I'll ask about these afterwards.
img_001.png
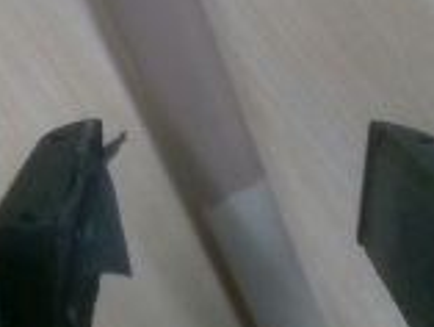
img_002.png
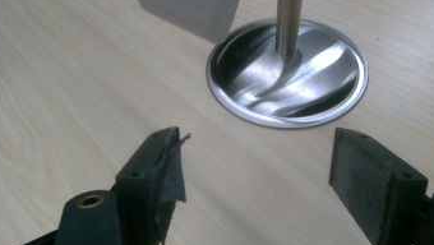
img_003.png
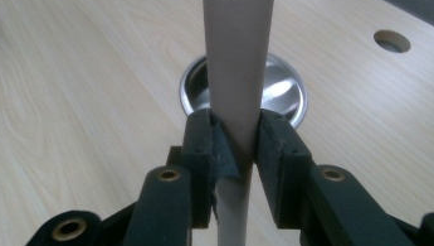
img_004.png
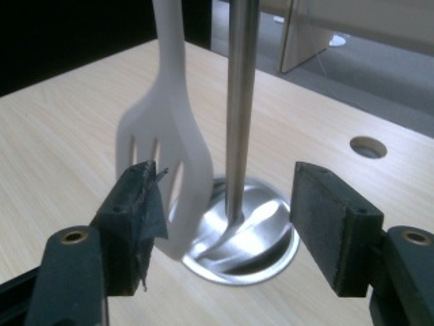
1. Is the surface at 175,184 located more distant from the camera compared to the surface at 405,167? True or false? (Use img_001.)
True
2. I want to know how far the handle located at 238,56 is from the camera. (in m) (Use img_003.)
The handle located at 238,56 sits about 0.076 metres away.
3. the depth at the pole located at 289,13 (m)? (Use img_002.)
It's roughly 0.214 metres from the lens.
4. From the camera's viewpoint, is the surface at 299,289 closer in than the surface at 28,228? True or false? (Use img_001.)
False
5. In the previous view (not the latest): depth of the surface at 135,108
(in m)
Its depth is about 0.299 metres.
